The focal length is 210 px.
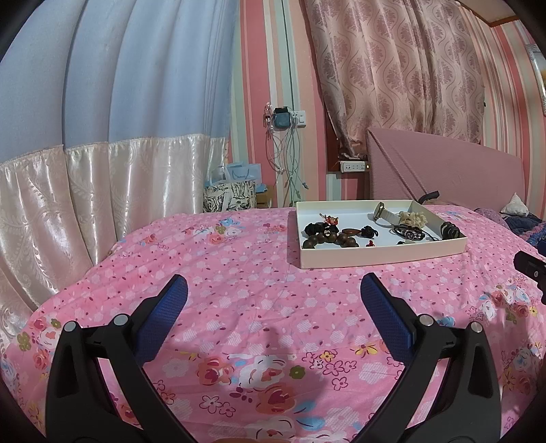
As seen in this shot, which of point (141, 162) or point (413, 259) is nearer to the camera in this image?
point (413, 259)

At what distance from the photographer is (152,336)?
0.065m

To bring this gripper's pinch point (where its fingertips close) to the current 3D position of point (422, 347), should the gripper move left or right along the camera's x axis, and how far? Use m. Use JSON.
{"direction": "right", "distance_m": 0.049}

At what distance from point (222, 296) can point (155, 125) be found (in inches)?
19.97

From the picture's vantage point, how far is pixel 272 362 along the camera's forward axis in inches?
6.23

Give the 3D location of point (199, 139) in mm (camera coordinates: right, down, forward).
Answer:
(-238, -252, 623)

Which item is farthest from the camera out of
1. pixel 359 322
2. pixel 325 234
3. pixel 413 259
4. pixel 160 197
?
pixel 160 197

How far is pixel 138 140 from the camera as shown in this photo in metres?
0.423

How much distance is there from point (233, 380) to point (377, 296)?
14.2cm

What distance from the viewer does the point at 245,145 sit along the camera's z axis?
1.142m

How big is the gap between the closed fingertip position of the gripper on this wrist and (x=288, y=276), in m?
0.170

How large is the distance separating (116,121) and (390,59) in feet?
4.441

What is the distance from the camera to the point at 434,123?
97.4cm

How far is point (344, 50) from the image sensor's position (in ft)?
2.869

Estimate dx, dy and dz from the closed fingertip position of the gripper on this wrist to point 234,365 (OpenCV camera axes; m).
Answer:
(-0.034, 0.099, 0.023)

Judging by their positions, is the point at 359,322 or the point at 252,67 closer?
the point at 359,322

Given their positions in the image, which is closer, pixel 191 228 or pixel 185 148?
pixel 191 228

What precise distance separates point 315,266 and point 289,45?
1.234 m

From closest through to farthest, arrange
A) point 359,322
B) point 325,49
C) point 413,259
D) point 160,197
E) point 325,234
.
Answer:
point 359,322 < point 413,259 < point 325,234 < point 160,197 < point 325,49

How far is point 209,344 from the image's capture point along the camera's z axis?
0.177 metres

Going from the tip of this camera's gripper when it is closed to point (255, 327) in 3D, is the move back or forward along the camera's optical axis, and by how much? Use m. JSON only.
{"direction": "forward", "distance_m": 0.071}

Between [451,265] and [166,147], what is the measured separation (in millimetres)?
761

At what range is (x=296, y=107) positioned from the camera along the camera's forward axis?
1.050m

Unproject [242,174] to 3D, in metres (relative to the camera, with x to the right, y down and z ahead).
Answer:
(-0.160, -0.229, 1.105)

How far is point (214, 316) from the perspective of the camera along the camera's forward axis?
0.716ft

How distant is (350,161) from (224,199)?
2.496 feet

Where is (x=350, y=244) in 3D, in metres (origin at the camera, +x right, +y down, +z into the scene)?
(0.132, 0.047, 0.342)
